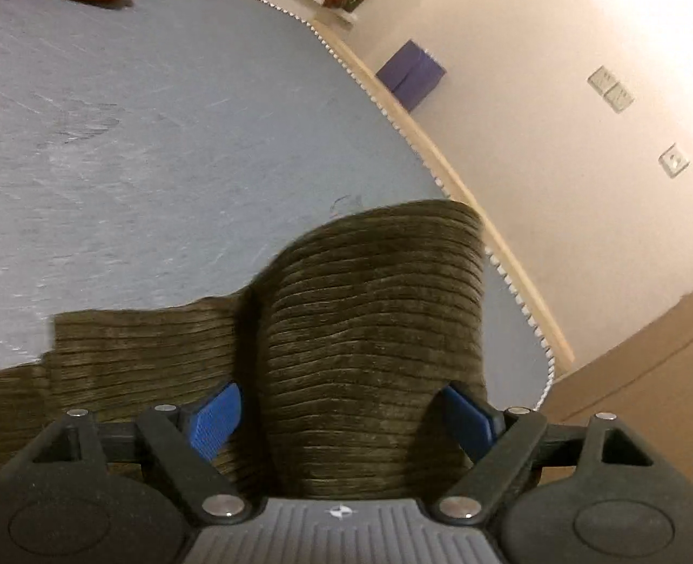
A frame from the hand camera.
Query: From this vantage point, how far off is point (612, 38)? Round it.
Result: ~42 in
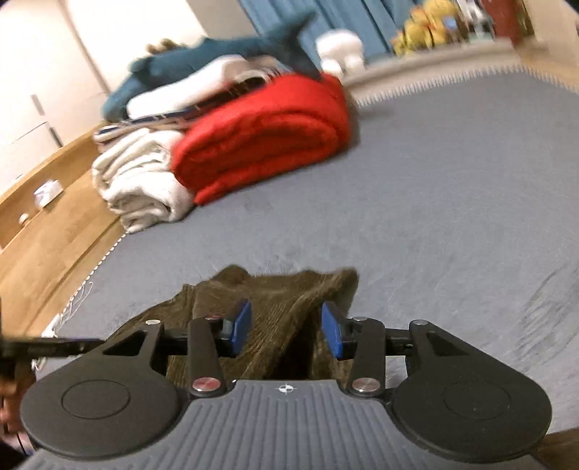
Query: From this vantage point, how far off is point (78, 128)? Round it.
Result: ~45 in
